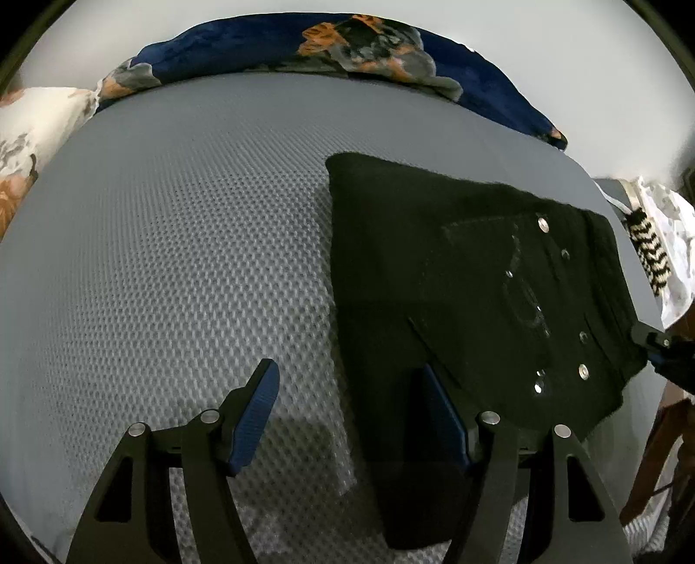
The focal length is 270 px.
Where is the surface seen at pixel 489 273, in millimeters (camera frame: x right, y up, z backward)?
(80, 12, -137)

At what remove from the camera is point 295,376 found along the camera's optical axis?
4.93 inches

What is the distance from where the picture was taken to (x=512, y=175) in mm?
278

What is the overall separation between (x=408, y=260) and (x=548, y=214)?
126 millimetres

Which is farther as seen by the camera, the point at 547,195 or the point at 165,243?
the point at 547,195

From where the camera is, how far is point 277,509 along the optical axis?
3.69 inches

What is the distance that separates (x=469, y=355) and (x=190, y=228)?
182mm

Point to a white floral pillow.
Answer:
(39, 126)

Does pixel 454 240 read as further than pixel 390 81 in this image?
No

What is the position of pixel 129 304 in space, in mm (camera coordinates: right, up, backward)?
(-131, -7, -121)

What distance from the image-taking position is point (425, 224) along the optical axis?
0.142 m

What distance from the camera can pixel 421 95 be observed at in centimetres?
34.0

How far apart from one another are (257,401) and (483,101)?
21.09 inches

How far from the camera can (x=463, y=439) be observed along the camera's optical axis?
0.212 feet

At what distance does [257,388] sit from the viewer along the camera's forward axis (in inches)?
3.57

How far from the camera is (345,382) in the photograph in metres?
0.129

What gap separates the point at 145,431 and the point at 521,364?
170 mm

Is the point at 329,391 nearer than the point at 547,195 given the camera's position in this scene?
Yes

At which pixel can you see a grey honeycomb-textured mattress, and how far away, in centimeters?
(183, 243), 14.7 centimeters

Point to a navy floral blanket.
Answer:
(348, 48)
